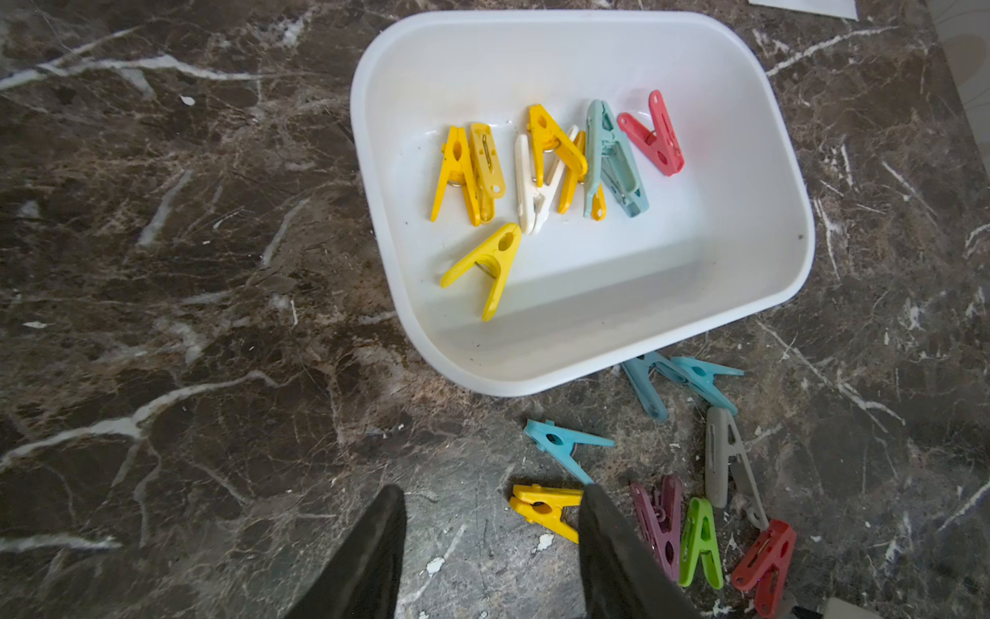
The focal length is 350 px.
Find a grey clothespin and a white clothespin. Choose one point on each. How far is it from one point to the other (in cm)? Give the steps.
Grey clothespin: pixel (727, 458), depth: about 22.5 cm
White clothespin: pixel (534, 196), depth: about 21.4 cm
Difference in the image plane: about 20.1 cm
Depth difference = 22.5 - 21.4 = 1.1 cm
Straight-line distance = sqrt(difference in the image plane^2 + depth difference^2) = sqrt(20.1^2 + 1.1^2) = 20.1 cm
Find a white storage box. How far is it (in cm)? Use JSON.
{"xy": [616, 287], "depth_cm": 23.4}
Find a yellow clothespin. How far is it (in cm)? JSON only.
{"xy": [493, 254], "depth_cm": 19.7}
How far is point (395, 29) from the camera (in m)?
0.148
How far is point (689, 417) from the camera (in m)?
0.239
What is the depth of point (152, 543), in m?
0.153
